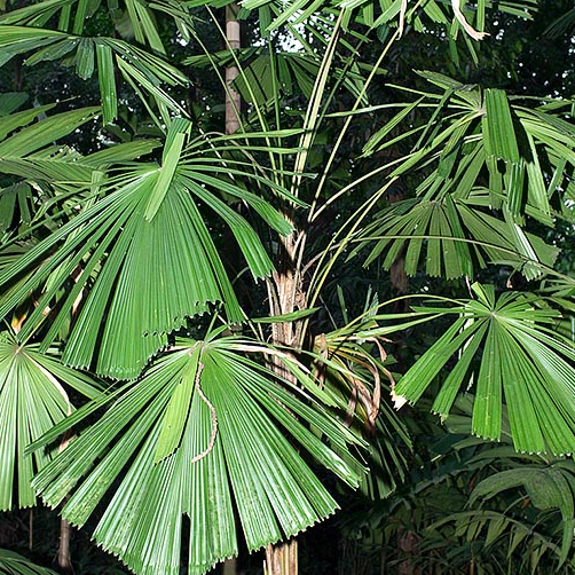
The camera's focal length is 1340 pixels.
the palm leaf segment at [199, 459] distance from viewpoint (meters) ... 3.43
